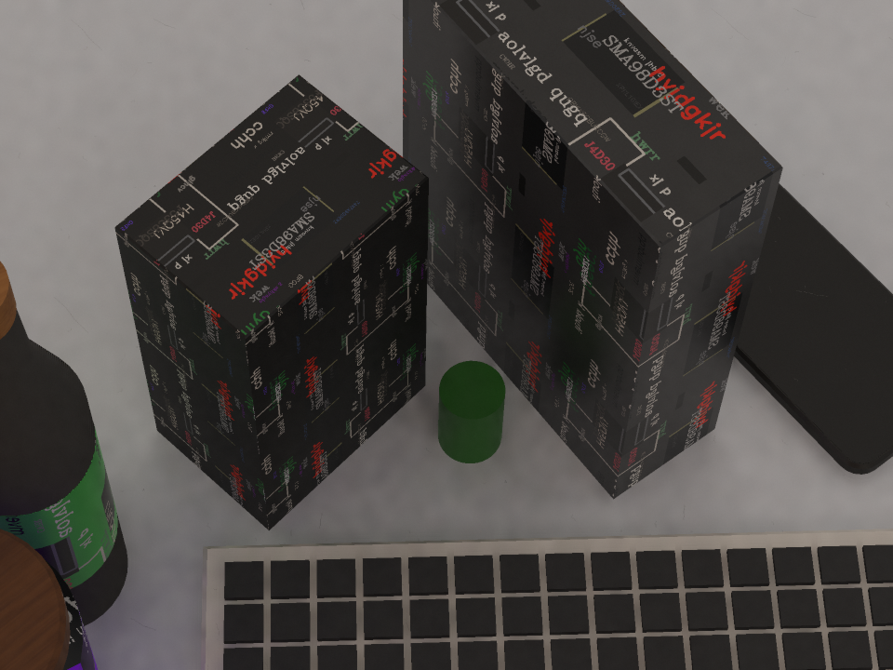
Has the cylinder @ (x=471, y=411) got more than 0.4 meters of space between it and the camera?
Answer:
Yes
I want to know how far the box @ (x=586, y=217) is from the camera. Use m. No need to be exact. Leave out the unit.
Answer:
0.83
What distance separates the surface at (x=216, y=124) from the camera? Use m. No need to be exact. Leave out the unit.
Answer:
1.07
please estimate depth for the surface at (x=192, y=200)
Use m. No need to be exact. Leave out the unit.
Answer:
0.85
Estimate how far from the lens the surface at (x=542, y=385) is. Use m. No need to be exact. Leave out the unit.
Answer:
0.97
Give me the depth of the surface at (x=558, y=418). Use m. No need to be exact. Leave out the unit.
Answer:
0.97
